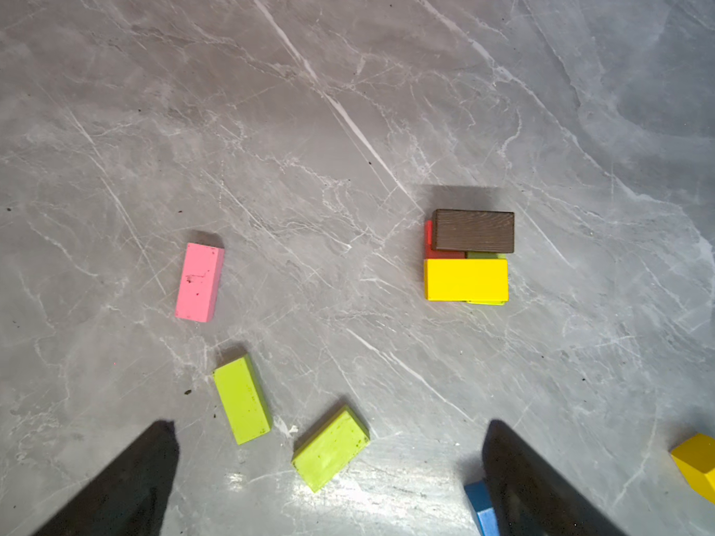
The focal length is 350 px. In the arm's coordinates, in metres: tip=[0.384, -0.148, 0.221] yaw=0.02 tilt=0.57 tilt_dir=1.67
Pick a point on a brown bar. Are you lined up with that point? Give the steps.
Brown bar: pixel (473, 230)
Going straight down, the gripper lands at: (338, 333)
Gap right in the image: about 0.107 m
Gap up in the image: about 0.077 m
Image right, in the arm's axes = (cos(yaw), sin(yaw)) = (cos(0.02), sin(0.02)) = (1.000, 0.020)
Image up, in the arm's axes = (-sin(yaw), cos(yaw)) = (-0.020, 1.000)
Move = gap right * image right + gap up * image up = 0.107 * (1.000, 0.020) + 0.077 * (-0.020, 1.000) = (0.105, 0.079) m
Goal = tip + move = (0.384, -0.148) + (0.105, 0.079) = (0.489, -0.069) m
Length of the move = sqrt(0.105^2 + 0.079^2) = 0.131 m
Lined up (within 0.02 m)? 0.131 >= 0.02, so no
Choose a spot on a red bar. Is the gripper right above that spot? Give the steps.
Red bar: pixel (428, 249)
Going straight down, the gripper lands at: (338, 333)
Gap right in the image: about 0.076 m
Gap up in the image: about 0.064 m
Image right, in the arm's axes = (cos(yaw), sin(yaw)) = (cos(0.02), sin(0.02)) = (1.000, 0.020)
Image up, in the arm's axes = (-sin(yaw), cos(yaw)) = (-0.020, 1.000)
Move = gap right * image right + gap up * image up = 0.076 * (1.000, 0.020) + 0.064 * (-0.020, 1.000) = (0.075, 0.066) m
Goal = tip + move = (0.384, -0.148) + (0.075, 0.066) = (0.459, -0.082) m
Length of the move = sqrt(0.075^2 + 0.066^2) = 0.100 m
Lined up (within 0.02 m)? 0.100 >= 0.02, so no
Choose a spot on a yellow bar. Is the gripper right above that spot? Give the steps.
Yellow bar: pixel (465, 279)
Going straight down, the gripper lands at: (338, 333)
Gap right in the image: about 0.099 m
Gap up in the image: about 0.042 m
Image right, in the arm's axes = (cos(yaw), sin(yaw)) = (cos(0.02), sin(0.02)) = (1.000, 0.020)
Image up, in the arm's axes = (-sin(yaw), cos(yaw)) = (-0.020, 1.000)
Move = gap right * image right + gap up * image up = 0.099 * (1.000, 0.020) + 0.042 * (-0.020, 1.000) = (0.098, 0.044) m
Goal = tip + move = (0.384, -0.148) + (0.098, 0.044) = (0.482, -0.104) m
Length of the move = sqrt(0.098^2 + 0.044^2) = 0.107 m
Lined up (within 0.02 m)? 0.107 >= 0.02, so no
